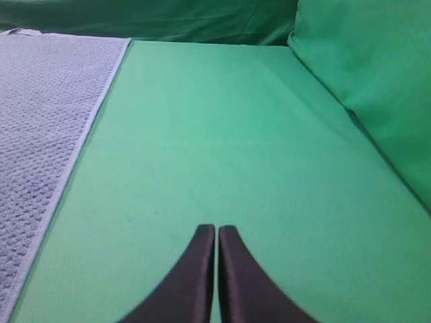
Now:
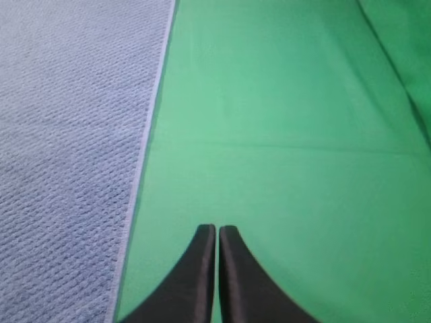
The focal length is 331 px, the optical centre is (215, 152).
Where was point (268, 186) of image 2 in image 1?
[215, 178]
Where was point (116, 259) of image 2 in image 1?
[24, 253]
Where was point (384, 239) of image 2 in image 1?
[343, 221]
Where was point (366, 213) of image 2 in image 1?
[320, 199]
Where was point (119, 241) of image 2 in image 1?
[32, 235]
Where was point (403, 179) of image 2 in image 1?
[353, 170]
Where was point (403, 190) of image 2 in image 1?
[354, 179]
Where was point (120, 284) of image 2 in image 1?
[24, 281]
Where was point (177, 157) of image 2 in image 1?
[115, 157]
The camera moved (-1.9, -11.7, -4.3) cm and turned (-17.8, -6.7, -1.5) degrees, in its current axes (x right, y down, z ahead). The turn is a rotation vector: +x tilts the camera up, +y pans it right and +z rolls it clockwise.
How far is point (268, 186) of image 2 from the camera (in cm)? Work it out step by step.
Same point in image 1: (215, 178)
Lens distortion: small
With the camera's turn undone = (215, 178) rotated by (17.8, 6.7, 1.5) degrees = (255, 74)
Disparity in y = 74 − 186 = -112 px
Pixels from centre = 74 − 152 = -78 px
Depth = (focal length × move down − pixels from centre × move ahead) ÷ disparity = (331 × (-11.7) − (-78) × (-4.3)) ÷ (-112) = (-3872.7 − 335.4) ÷ (-112) = -4208.1 ÷ (-112) = 37.6 cm
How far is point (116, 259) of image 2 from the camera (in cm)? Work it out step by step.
Same point in image 1: (24, 253)
Lens distortion: small
With the camera's turn undone = (24, 253) rotated by (17.8, 6.7, 1.5) degrees = (78, 141)
Disparity in y = 141 − 259 = -118 px
Pixels from centre = 141 − 152 = -11 px
Depth = (focal length × move down − pixels from centre × move ahead) ÷ disparity = (331 × (-11.7) − (-11) × (-4.3)) ÷ (-118) = (-3872.7 − 47.3) ÷ (-118) = -3920 ÷ (-118) = 33.2 cm
